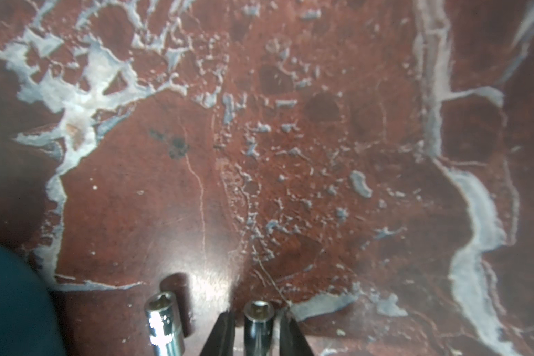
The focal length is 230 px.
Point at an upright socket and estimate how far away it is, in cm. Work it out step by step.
Location: (258, 342)
Edges: (243, 340), (272, 340)
Span in the image = 272 - 243 = 29 px
Actual span ≈ 1.1 cm
Depth = focal length · actual span / span in the image = 230 · 1.1 / 29 = 8.7 cm
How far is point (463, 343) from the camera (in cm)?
8.8
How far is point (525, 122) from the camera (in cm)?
7.0
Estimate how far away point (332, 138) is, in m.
0.08
